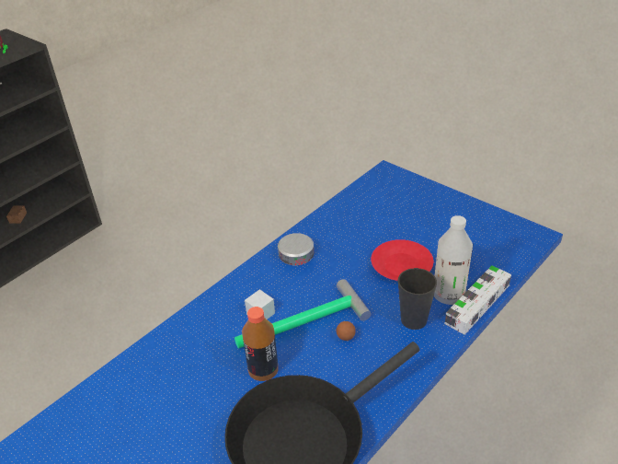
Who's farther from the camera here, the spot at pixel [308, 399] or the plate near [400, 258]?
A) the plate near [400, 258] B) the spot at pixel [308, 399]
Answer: A)
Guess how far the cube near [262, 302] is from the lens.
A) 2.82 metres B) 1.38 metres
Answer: B)
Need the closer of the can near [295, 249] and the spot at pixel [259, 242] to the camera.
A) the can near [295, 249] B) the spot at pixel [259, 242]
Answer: A)
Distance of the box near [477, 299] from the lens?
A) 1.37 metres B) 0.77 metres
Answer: A)
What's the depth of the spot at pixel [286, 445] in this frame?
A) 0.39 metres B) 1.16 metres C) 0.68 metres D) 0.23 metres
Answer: B)
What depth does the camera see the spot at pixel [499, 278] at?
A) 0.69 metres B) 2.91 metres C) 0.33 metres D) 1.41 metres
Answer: D)
